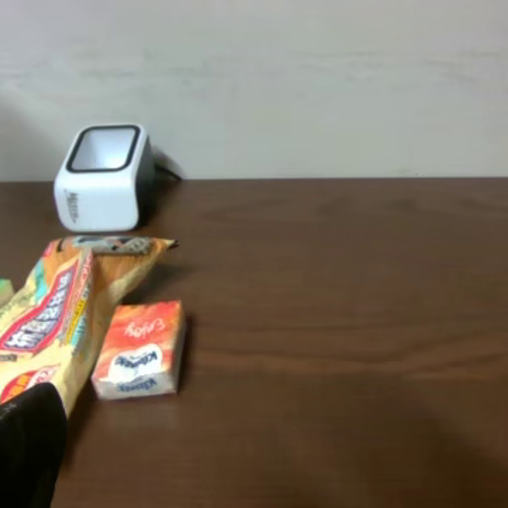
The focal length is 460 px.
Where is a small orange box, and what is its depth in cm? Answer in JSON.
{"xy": [137, 371], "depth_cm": 28.8}
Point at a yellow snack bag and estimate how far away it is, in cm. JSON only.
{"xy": [33, 346], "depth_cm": 30.1}
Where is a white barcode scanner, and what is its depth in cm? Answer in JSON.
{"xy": [105, 177], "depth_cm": 47.6}
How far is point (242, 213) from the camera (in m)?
0.528
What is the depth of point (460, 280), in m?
0.401
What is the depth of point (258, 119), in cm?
57.4
